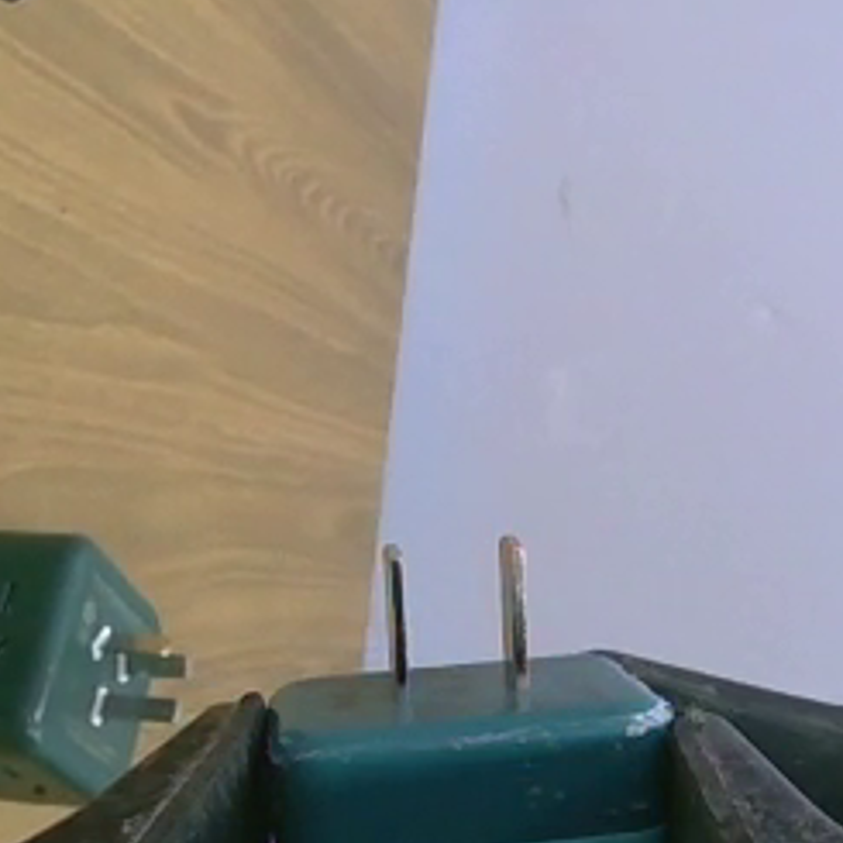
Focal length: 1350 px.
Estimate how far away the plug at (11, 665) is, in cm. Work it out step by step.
Real size ≈ 6.4 cm
Edges: (0, 795), (24, 535)
Size in the image = √((24 − 0)² + (795 − 535)²) = 261 px
Distance from the camera = focal length × real size / size in the image = 1350 × 6.4 / 261 = 33.1 cm
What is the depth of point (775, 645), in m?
0.729
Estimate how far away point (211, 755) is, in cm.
12.7
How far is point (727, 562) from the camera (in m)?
0.734
